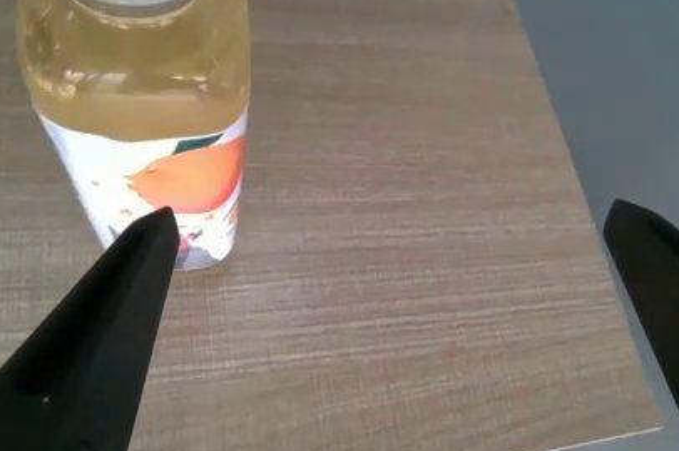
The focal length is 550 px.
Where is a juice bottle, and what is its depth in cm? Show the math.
Location: (139, 102)
Edges: (35, 111), (246, 111)
Size in pixels = 246 - 35 = 211 px
True size ≈ 5.8 cm
Depth = focal length × true size / size in pixels = 550 × 5.8 / 211 = 15.1 cm
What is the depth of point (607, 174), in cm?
143.2
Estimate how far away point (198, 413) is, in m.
0.25
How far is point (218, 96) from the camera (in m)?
0.15
